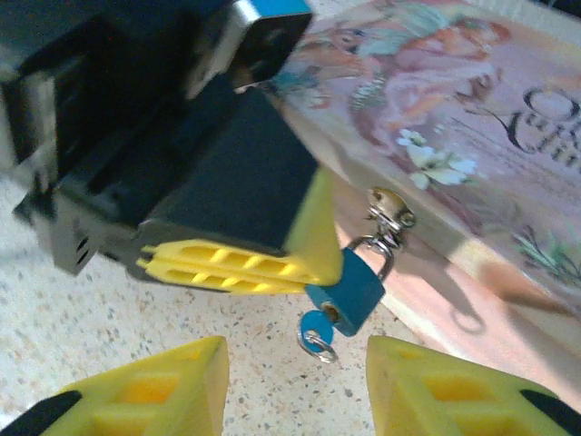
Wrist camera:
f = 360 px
Which lies at a smaller distance from the gripper's fingertips, the clasp @ [390, 212] or the small blue padlock @ [356, 292]?
A) the small blue padlock
B) the clasp
A
With respect to the clasp @ [390, 212], does the key @ [317, 325] appear down or up in the frame?
A) down
B) up
A
Would a 0.01 metres advance of the gripper push its fingertips past the spot where they're even with the key @ [317, 325]?
A) Yes
B) No
B
